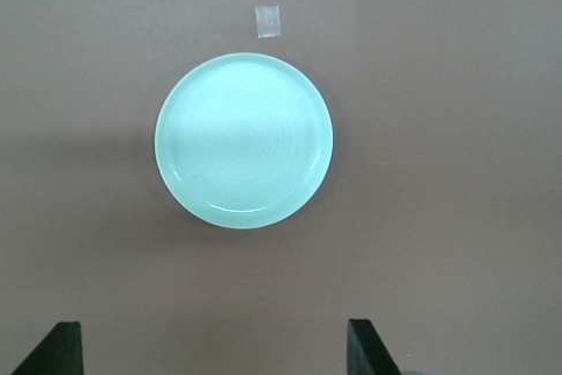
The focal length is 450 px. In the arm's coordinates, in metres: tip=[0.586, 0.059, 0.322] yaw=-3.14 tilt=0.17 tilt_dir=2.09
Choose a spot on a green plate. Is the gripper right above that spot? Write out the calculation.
Green plate: at (242, 139)
Where the gripper would land: (206, 146)
Error right in the image ≈ 0.039 m
Error up in the image ≈ 0.007 m
Image right, in the arm's axes = (cos(yaw), sin(yaw)) = (cos(-3.14), sin(-3.14)) = (-1.000, -0.002)
Image up, in the arm's axes = (-sin(yaw), cos(yaw)) = (0.002, -1.000)
Move = error right * image right + error up * image up = 0.039 * (-1.000, -0.002) + 0.007 * (0.002, -1.000) = (-0.039, -0.007) m
Target = tip + move = (0.586, 0.059) + (-0.039, -0.007) = (0.547, 0.052) m
Distance to move = sqrt((-0.039)^2 + (-0.007)^2) = 0.040 m
Lined up (within 0.02 m)? 0.040 >= 0.02, so no
